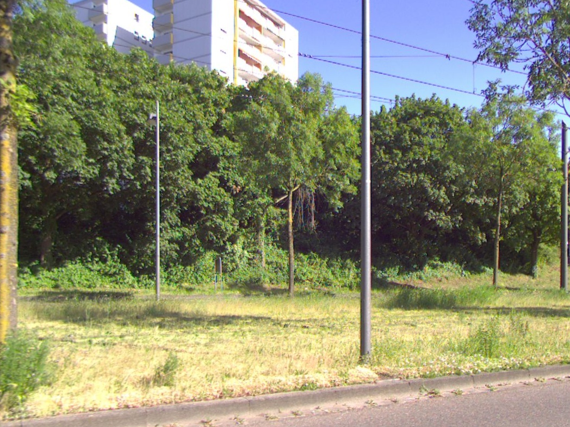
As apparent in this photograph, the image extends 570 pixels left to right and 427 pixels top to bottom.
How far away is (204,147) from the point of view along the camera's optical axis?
2876 cm

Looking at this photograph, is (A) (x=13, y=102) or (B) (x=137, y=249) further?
(B) (x=137, y=249)

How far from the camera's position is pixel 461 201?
37012 mm

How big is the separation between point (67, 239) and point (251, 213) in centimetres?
1251

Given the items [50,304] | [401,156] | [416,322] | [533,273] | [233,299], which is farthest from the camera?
[533,273]

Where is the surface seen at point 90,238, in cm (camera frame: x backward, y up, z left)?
(-2736, -126, 999)

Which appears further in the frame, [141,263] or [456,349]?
[141,263]

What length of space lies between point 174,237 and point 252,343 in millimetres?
25306

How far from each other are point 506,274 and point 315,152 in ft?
92.3

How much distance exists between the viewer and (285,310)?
43.6 feet

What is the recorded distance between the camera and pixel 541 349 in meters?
7.51

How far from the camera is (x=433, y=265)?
39497mm

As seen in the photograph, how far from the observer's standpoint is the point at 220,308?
13.7 m

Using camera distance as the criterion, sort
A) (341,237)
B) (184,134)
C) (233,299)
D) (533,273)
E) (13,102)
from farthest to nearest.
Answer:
(533,273) → (341,237) → (184,134) → (233,299) → (13,102)

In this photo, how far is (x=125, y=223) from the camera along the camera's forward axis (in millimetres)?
32208

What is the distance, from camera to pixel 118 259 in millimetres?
26962

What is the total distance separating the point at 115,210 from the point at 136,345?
89.9 ft

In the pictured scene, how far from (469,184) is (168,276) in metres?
19.2

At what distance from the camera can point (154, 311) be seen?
12391 mm

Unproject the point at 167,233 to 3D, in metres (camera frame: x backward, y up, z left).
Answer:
(-32.64, -1.21, 7.17)

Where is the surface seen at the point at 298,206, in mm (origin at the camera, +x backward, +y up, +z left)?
(-38900, 429, -963)

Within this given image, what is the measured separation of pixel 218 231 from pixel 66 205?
966 centimetres

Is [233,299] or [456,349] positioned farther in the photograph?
[233,299]
